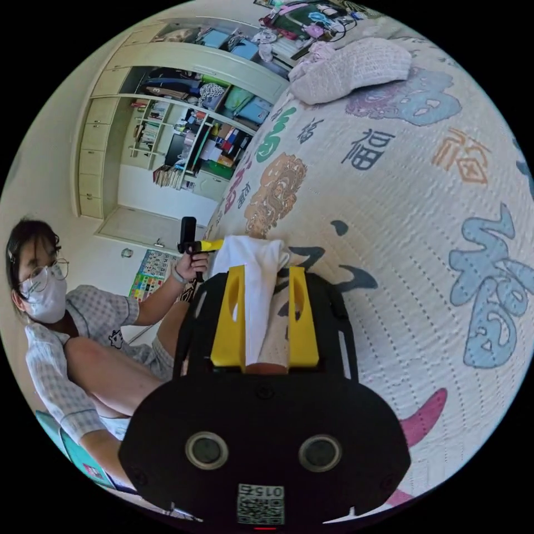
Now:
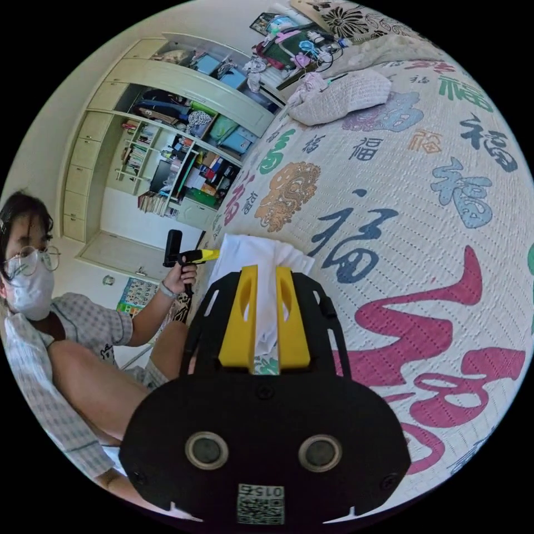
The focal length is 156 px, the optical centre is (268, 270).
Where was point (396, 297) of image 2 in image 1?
hidden
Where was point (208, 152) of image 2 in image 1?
[223, 124]
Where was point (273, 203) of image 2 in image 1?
[259, 205]
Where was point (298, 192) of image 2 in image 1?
[279, 199]
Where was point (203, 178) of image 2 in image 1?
[220, 150]
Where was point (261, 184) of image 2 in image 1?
[255, 175]
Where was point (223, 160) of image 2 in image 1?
[239, 131]
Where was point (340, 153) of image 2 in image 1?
[333, 151]
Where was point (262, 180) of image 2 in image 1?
[257, 170]
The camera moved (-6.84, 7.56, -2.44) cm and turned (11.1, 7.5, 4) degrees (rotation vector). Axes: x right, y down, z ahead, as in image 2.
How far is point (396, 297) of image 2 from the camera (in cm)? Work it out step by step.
Match in image 1: hidden, so can't triangulate
Depth: about 10.1 cm
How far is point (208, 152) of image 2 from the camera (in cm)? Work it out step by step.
Match in image 1: (223, 124)
Lens distortion: too large to triangulate
Depth: about 146.5 cm
